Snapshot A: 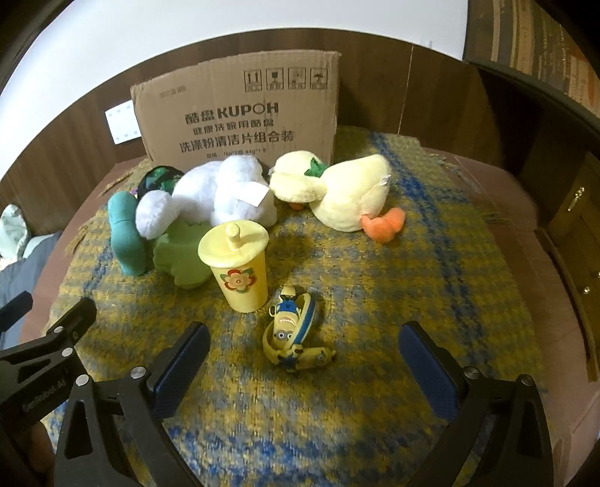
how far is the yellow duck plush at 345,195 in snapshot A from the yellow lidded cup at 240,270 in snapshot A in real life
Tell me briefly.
About 0.097 m apart.
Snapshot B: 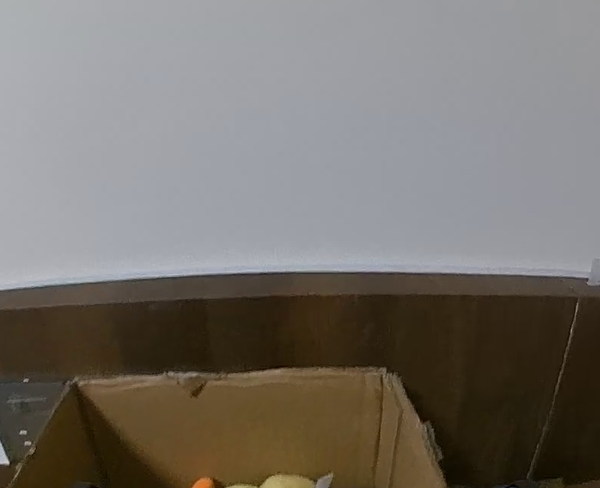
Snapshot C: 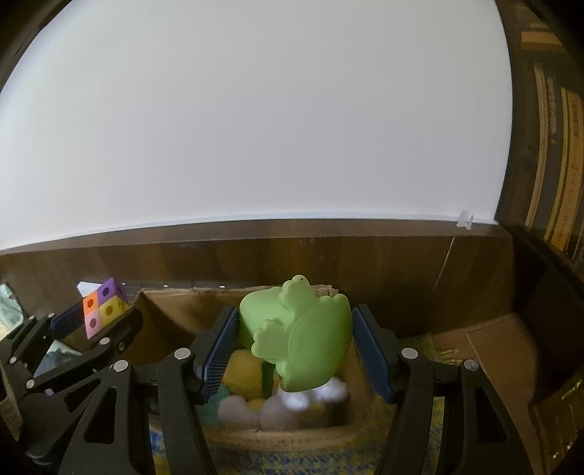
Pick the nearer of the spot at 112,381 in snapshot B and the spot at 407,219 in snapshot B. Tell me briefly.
The spot at 112,381 in snapshot B is nearer the lens.
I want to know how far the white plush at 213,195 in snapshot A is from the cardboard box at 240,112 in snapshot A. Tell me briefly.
Straight line: 0.107 m.
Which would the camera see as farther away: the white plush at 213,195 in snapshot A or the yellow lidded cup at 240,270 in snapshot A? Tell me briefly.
The more distant is the white plush.
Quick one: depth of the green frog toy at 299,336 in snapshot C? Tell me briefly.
About 0.094 m.
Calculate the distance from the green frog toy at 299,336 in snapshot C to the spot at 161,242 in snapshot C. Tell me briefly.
Around 0.213 m, point to point.
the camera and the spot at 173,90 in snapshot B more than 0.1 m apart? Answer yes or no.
yes
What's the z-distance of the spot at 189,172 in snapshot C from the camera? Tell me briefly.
Its depth is about 0.231 m.
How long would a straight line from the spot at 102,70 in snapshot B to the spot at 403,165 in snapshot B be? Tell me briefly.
Straight line: 0.239 m.
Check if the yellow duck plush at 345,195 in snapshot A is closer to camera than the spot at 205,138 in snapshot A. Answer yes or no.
yes
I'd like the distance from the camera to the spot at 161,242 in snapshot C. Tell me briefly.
About 0.230 m.
